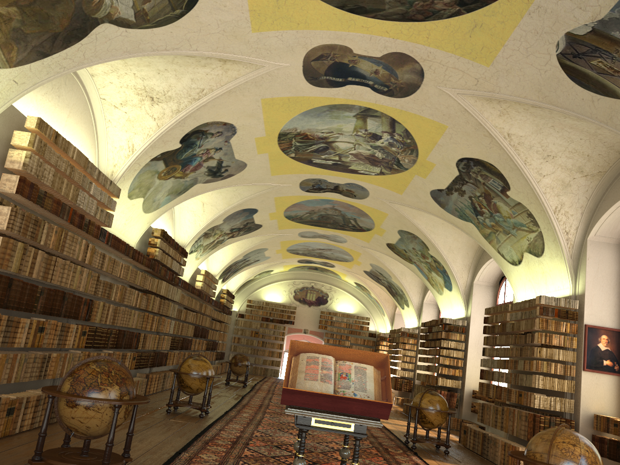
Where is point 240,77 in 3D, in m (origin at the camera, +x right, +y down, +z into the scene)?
(-1.41, -3.37, 10.94)

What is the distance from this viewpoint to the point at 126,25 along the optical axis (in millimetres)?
8316

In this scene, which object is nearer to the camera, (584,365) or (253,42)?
(253,42)

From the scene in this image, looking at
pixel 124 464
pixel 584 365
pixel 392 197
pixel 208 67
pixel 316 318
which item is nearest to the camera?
pixel 124 464

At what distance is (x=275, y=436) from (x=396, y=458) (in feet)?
8.45

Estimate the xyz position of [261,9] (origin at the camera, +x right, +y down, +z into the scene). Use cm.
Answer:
(-80, -387, 888)

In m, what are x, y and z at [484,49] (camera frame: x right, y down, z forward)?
(2.96, -3.28, 9.09)

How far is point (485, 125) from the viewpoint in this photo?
1120 centimetres

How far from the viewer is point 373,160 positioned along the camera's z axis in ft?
50.3

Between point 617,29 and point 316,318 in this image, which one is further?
point 316,318

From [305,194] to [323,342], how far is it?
19612 mm

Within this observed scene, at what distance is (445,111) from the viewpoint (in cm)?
1144

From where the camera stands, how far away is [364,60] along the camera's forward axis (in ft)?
34.1

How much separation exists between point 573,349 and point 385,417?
778 cm

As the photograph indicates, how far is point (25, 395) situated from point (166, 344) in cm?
1017

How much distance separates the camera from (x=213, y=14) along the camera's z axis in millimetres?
8801

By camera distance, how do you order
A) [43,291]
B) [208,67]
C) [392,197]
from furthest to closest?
1. [392,197]
2. [208,67]
3. [43,291]

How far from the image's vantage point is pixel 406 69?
10428mm

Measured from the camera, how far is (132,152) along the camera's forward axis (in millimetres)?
12116

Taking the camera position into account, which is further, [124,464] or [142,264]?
[142,264]

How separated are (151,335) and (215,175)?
5.29 metres

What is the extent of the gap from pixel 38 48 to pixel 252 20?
134 inches

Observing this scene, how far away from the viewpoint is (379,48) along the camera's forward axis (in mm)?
9923
